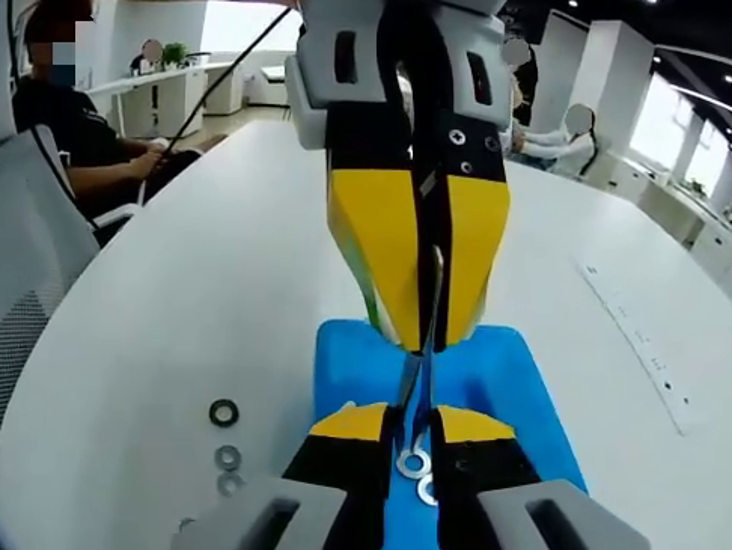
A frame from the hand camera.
The camera is separated from the spot at [484, 392] by 19 cm.
Taking depth into account, the spot at [448, 256] and the spot at [625, 365] are 29 cm apart.
The camera depth at the spot at [552, 29] is 284 cm.
The spot at [552, 29] and the spot at [484, 392] sit about 497 cm from each other.
The real-world distance between the spot at [204, 395] and the spot at [625, 128] is approximately 476 cm.
The distance from the camera to the spot at [625, 128] exceeds that to the spot at [204, 395] by 263 cm.
